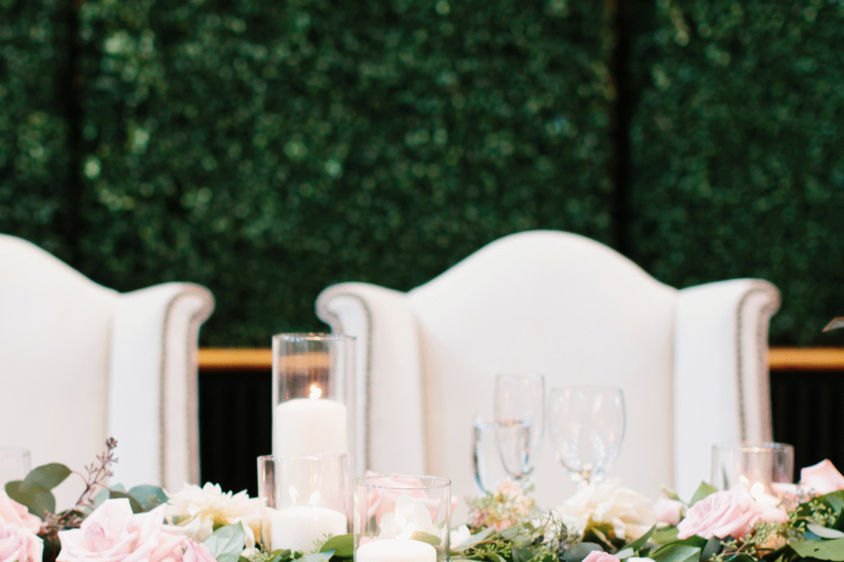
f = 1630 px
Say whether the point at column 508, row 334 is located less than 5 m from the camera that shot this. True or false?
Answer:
true
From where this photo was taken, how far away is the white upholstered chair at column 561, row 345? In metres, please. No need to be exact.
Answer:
about 2.7 m
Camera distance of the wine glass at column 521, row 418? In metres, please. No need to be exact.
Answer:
about 1.9 m
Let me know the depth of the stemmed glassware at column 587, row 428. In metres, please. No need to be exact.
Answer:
about 1.9 m
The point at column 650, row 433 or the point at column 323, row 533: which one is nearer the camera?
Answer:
the point at column 323, row 533
